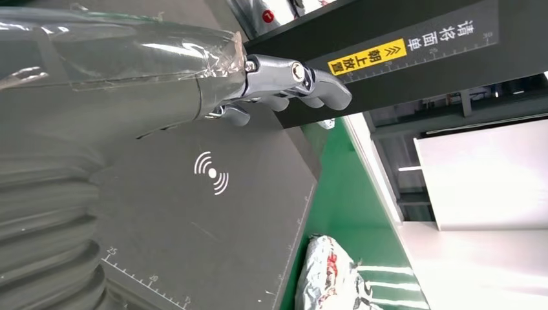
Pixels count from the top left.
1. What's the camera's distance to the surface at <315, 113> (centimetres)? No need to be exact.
Its depth is about 40cm.
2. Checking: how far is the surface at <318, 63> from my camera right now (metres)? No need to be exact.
Estimated at 0.34m.
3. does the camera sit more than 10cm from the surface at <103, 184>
Yep
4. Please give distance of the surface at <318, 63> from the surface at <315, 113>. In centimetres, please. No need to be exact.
It's about 8cm.
